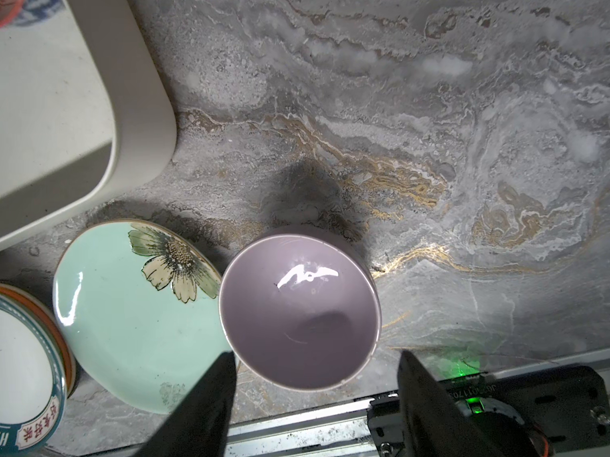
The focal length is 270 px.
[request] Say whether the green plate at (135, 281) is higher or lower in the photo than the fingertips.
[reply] Higher.
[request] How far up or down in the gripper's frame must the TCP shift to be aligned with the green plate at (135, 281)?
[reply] Down by 9cm.
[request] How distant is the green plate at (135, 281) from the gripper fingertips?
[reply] Roughly 26cm.
